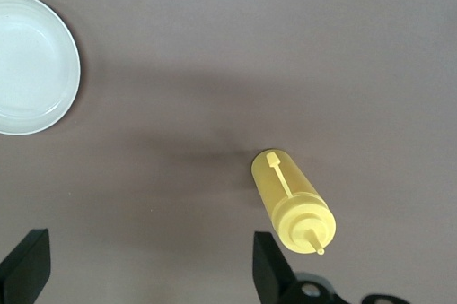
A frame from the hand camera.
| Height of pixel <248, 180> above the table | 0.000 m. |
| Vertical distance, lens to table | 0.495 m. |
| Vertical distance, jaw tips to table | 0.352 m. |
